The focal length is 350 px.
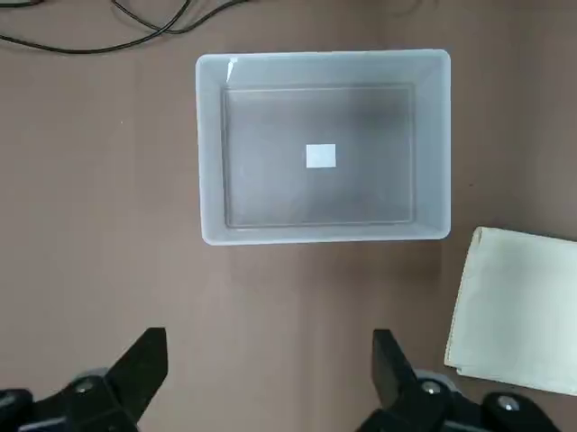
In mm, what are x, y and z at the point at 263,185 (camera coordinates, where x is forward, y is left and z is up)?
(551, 41, 55)

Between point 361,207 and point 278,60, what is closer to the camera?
point 278,60

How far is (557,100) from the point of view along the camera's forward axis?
1.768 ft

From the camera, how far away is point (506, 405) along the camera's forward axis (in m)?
0.088

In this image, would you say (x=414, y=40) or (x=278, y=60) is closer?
(x=278, y=60)

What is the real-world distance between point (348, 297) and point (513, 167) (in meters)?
0.331

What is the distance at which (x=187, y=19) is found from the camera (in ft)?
1.744

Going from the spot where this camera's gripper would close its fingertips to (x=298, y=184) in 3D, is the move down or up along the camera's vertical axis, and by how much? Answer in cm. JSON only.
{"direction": "up", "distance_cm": 10.7}

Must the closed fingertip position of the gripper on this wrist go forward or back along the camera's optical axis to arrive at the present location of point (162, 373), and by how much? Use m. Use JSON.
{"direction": "back", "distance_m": 0.020}

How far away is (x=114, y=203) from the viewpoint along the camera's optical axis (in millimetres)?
550

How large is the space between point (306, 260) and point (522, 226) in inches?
13.68

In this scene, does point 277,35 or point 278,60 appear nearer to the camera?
point 278,60

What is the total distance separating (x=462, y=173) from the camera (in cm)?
54.7

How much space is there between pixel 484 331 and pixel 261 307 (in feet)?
1.177

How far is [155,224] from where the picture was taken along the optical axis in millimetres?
552

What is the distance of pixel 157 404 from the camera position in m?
0.571

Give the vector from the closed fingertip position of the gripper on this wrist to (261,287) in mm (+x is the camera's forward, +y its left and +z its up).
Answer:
(403, 37, -56)

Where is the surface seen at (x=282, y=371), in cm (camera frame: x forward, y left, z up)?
(56.7, 1.2, -24.5)

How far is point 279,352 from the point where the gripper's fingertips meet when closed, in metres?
0.441

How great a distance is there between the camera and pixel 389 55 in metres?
0.445

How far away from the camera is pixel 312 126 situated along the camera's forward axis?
54.5cm

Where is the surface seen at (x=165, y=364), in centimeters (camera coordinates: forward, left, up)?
(13.8, 4.9, -5.7)

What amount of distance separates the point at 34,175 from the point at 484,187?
710 millimetres

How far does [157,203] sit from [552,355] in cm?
67.6

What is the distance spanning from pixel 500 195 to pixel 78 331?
711 millimetres
